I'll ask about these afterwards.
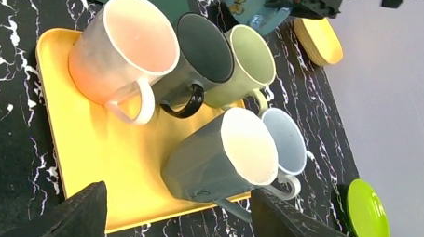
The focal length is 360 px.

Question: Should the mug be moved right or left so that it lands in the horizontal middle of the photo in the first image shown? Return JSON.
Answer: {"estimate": "right"}

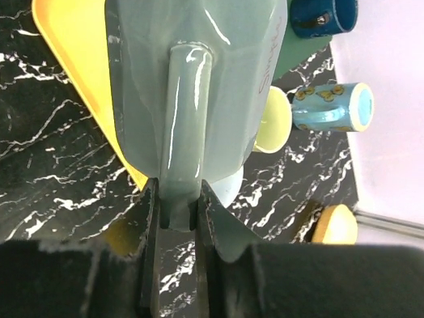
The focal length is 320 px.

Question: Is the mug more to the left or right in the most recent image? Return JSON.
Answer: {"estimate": "right"}

